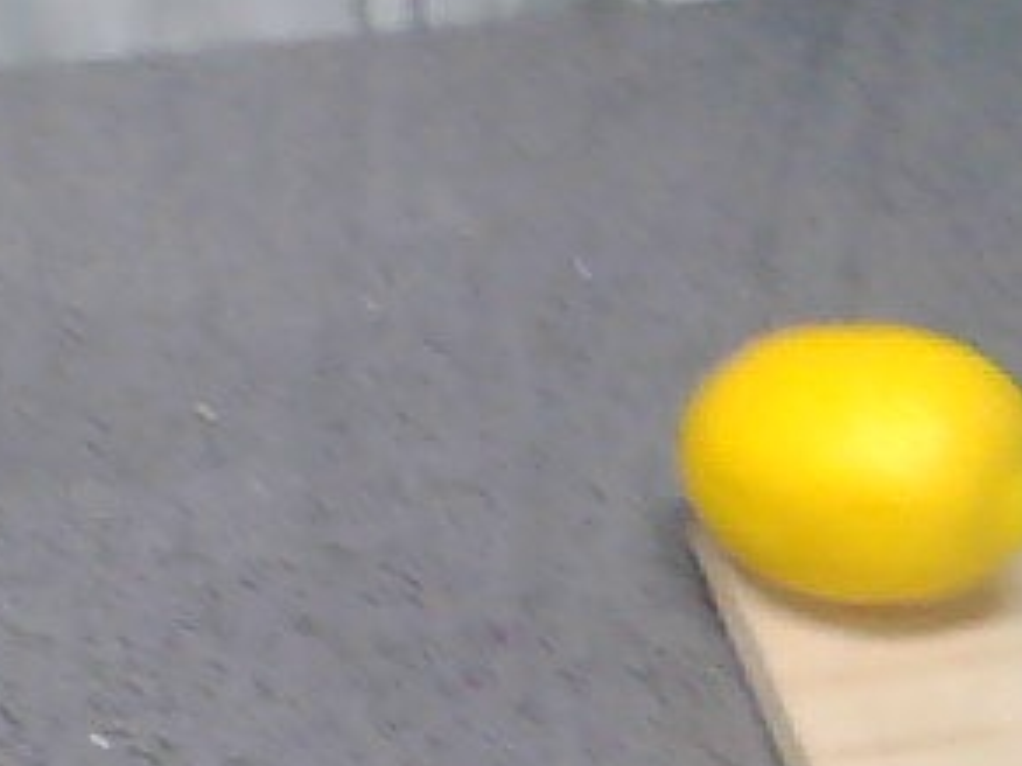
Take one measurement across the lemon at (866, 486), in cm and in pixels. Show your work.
Real span ≈ 6.5 cm
Endpoints: (866, 323), (866, 603)
Apparent span = 603 - 323 = 280 px
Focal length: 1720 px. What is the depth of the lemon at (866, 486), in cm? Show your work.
Depth = focal length * real span / apparent span = 1720 * 6.5 / 280 = 39.9 cm
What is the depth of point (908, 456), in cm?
37.7
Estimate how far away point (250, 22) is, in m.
0.716
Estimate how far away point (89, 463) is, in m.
0.511
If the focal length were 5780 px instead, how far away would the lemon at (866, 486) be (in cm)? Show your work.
Depth = focal length * real span / apparent span = 5780 * 6.5 / 280 = 134.2 cm
